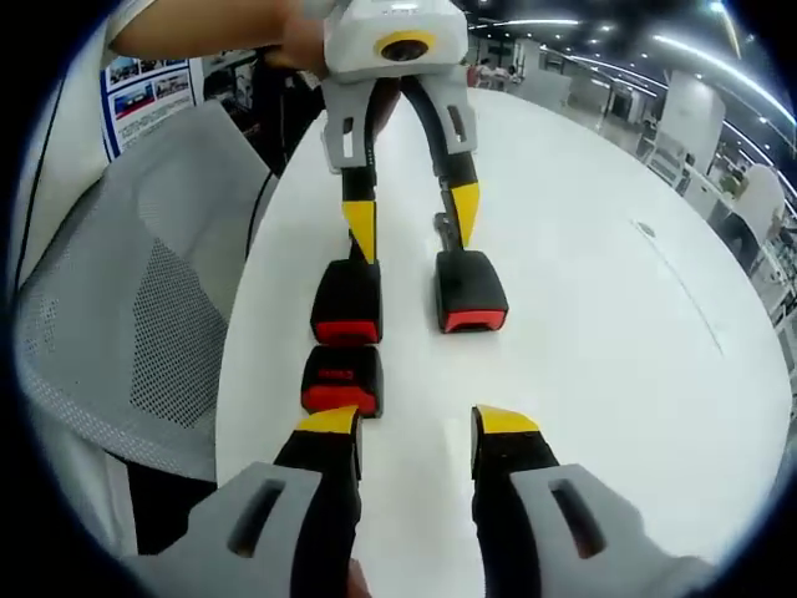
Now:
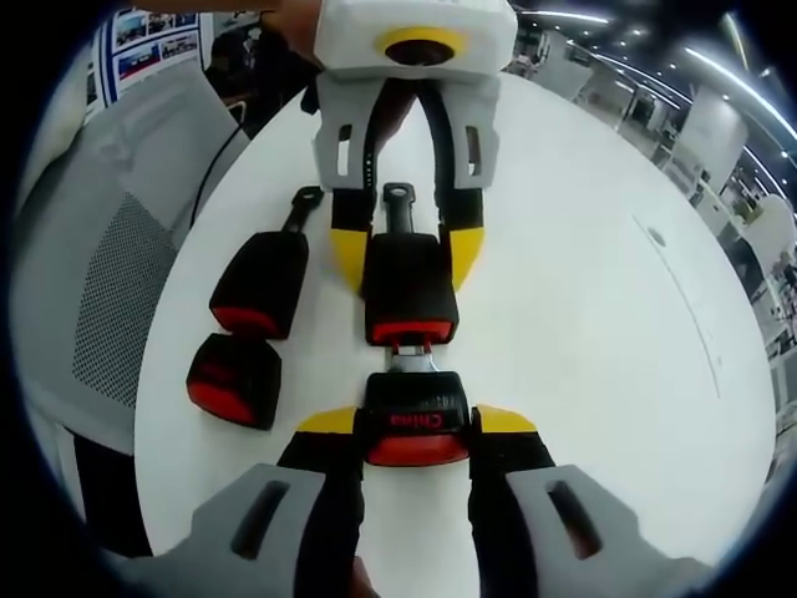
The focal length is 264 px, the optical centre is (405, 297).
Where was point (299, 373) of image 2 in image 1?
[392, 369]
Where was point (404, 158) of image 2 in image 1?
[425, 188]
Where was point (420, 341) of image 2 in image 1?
[484, 329]
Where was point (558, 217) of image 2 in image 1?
[559, 222]
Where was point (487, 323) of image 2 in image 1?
[523, 312]
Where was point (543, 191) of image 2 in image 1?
[543, 202]
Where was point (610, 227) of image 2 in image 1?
[602, 223]
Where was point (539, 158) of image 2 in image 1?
[535, 173]
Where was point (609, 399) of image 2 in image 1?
[624, 357]
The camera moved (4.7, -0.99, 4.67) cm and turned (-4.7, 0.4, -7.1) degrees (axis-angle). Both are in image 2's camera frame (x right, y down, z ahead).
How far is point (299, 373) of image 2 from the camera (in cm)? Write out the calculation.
In image 1: (392, 369)
Lens distortion: too large to triangulate
Depth ≈ 14.5 cm
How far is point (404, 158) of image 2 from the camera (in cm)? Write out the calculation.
In image 1: (425, 188)
Lens distortion: too large to triangulate
Depth ≈ 28.2 cm
